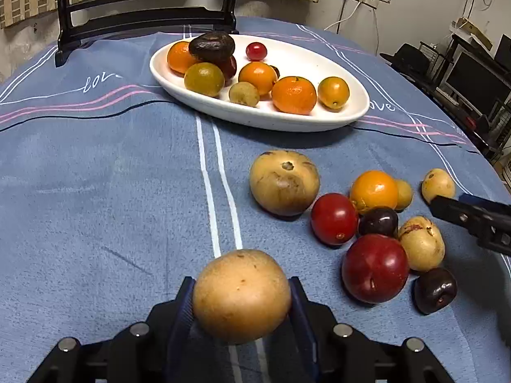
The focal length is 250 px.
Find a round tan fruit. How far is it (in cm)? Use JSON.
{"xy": [241, 295], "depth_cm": 9.6}
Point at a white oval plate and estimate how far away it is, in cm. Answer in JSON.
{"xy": [291, 59], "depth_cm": 32.0}
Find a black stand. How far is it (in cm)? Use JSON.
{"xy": [223, 18], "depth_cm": 39.8}
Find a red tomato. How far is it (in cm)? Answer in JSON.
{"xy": [334, 218], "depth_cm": 13.8}
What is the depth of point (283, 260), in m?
0.142
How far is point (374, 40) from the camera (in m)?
0.978
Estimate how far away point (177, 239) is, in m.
0.141
